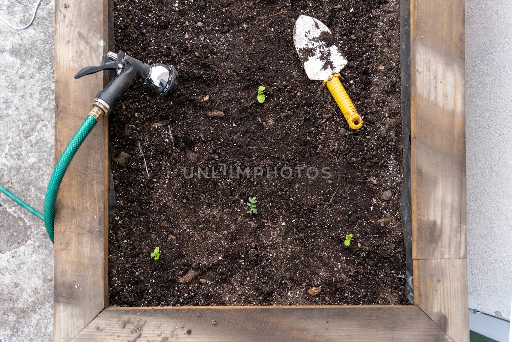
Which is physically bigger? the yellow trowel handle @ (343,101) or the hose nozzle @ (127,77)
A. the yellow trowel handle
B. the hose nozzle
B
width check, the garden trowel @ (324,62) vs 100 mm: is it wider
A. Yes
B. No
B
What distance separates the yellow trowel handle @ (343,101) from the camera?
A. 884 mm
B. 614 mm
C. 426 mm
D. 295 mm
B
